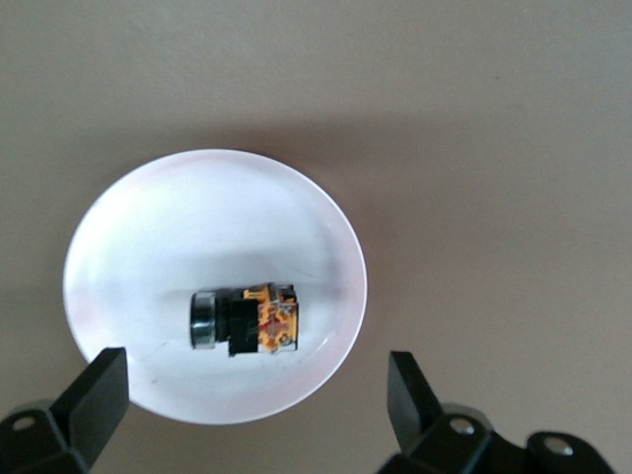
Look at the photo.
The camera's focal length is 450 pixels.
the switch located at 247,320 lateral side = left
